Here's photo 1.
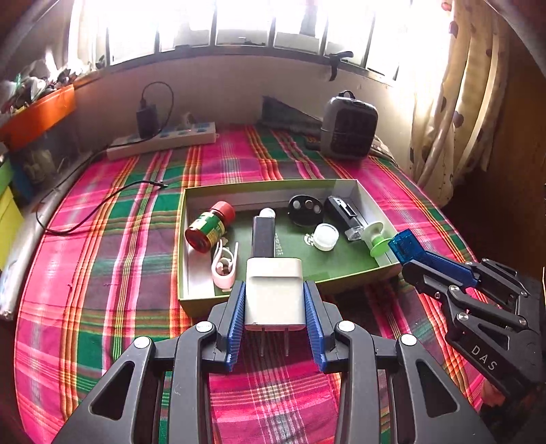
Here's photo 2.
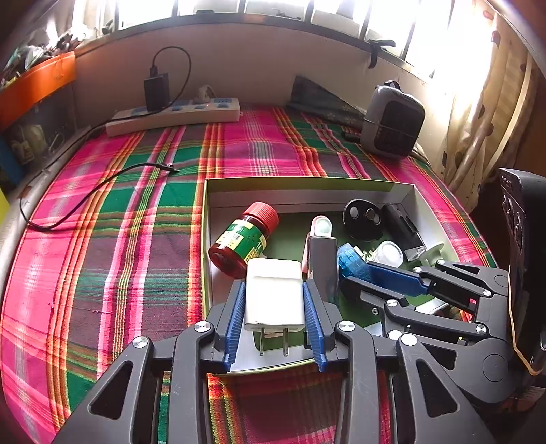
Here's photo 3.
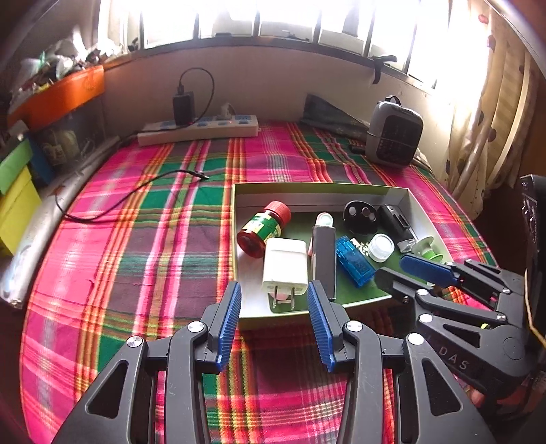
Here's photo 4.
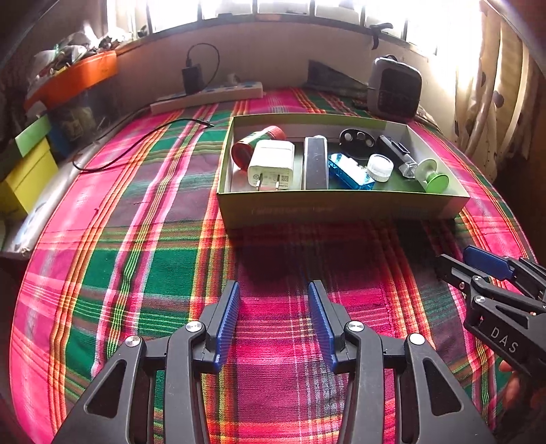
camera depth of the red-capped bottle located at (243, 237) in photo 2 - 13.8 cm
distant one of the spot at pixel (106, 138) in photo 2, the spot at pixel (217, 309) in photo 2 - The spot at pixel (106, 138) in photo 2
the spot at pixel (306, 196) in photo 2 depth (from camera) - 19.8 cm
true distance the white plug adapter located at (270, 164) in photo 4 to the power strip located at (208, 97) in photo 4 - 35.2 cm
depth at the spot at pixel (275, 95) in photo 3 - 42.9 cm
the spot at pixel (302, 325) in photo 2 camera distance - 10.2 cm
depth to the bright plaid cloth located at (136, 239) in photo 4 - 15.3 cm
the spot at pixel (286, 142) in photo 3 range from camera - 38.9 cm
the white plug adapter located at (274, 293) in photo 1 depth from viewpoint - 11.0 cm
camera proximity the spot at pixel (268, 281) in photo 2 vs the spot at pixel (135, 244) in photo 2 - The spot at pixel (268, 281) in photo 2
